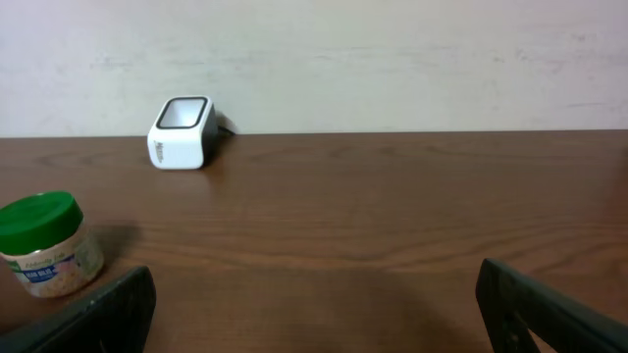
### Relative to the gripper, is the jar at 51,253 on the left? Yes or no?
yes

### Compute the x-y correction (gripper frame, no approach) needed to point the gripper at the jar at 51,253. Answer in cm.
left by 23.0 cm, down by 10.7 cm

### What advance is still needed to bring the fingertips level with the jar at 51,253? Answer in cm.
15.1 cm

